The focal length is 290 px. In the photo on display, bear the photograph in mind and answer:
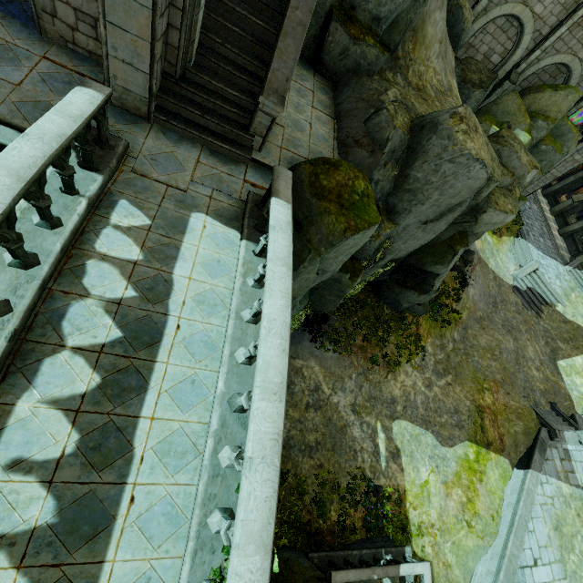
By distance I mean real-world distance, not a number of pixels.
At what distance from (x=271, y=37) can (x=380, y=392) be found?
13.5m

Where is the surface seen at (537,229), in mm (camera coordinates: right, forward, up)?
(22678, 26828, 5743)

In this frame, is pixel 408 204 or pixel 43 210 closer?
pixel 43 210

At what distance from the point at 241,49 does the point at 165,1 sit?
1905 millimetres

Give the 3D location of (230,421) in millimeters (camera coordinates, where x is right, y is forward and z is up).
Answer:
(-832, 4004, -1783)

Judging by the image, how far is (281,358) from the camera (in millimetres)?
3402

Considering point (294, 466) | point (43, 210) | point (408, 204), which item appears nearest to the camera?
point (43, 210)

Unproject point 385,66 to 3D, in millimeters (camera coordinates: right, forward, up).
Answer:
(3414, 10555, 8130)

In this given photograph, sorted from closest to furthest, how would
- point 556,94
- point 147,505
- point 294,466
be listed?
point 147,505 < point 294,466 < point 556,94

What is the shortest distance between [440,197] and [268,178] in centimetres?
551

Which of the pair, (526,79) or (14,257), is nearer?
(14,257)

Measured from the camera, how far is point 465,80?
16781 mm

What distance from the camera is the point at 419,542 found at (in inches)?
449

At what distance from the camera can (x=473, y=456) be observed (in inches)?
562

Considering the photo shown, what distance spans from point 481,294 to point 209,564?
22516 millimetres

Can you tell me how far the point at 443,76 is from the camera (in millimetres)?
12367

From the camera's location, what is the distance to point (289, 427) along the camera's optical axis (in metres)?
11.0

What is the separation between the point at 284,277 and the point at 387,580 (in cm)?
1131

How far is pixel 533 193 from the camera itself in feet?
97.7

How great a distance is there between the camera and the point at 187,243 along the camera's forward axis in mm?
5289

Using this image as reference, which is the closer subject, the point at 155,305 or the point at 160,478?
the point at 160,478

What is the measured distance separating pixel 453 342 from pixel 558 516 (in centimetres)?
903

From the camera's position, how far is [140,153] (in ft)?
19.2
